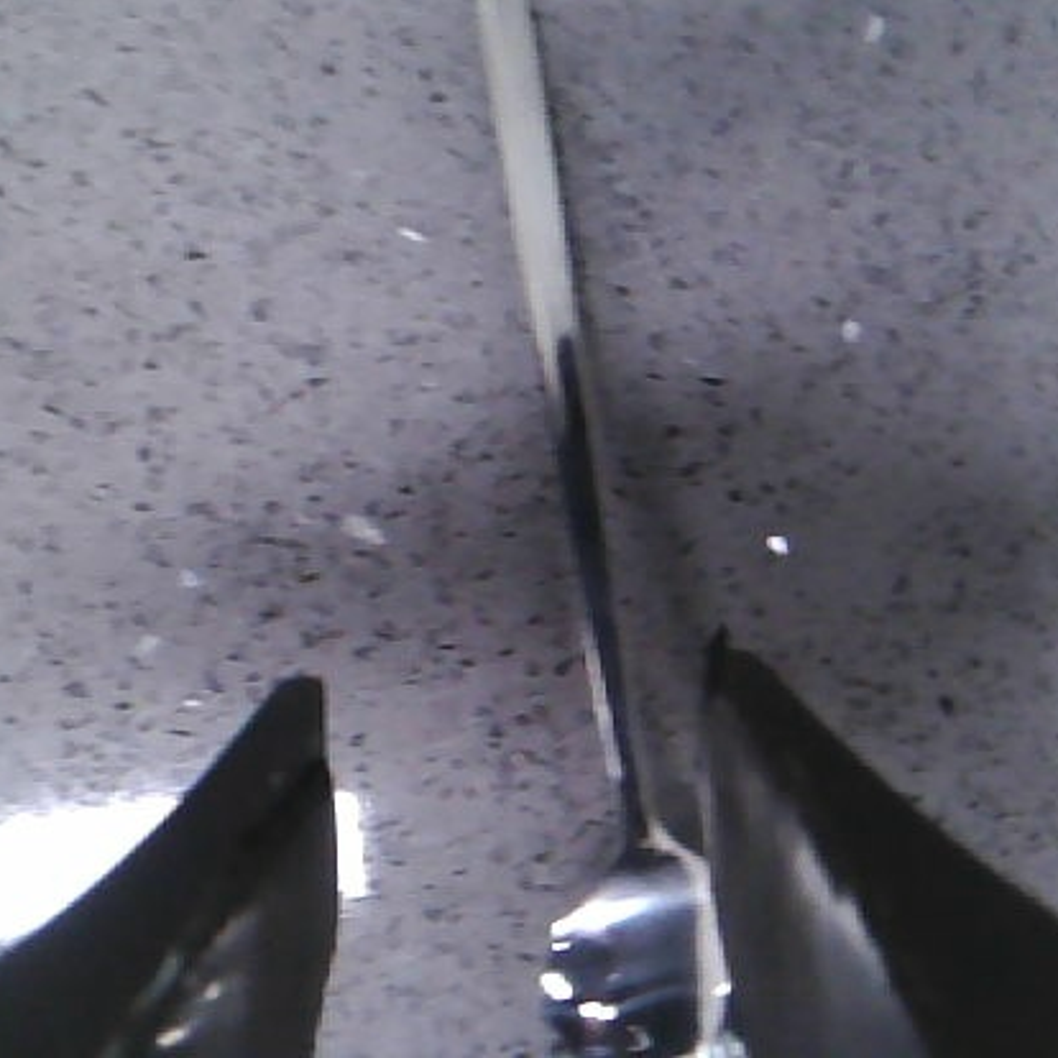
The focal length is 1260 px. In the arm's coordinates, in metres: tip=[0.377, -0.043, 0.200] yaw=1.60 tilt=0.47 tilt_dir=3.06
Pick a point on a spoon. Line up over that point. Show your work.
Spoon: at (632, 980)
Going straight down, the gripper lands at: (494, 669)
Offset right in the picture ~ 0.020 m
Offset up in the picture ~ -0.049 m
Picture right, in the arm's axes = (cos(yaw), sin(yaw)) = (cos(1.60), sin(1.60)) = (-0.029, 1.000)
Picture up, in the arm's axes = (-sin(yaw), cos(yaw)) = (-1.000, -0.029)
Move = offset right * picture right + offset up * picture up = 0.020 * (-0.029, 1.000) + (-0.049) * (-1.000, -0.029) = (0.048, 0.021) m
Target = tip + move = (0.377, -0.043) + (0.048, 0.021) = (0.425, -0.022) m
Distance to move = sqrt(0.048**2 + 0.021**2) = 0.052 m
Lined up before moving (within 0.02 m)? 0.052 >= 0.02, so no
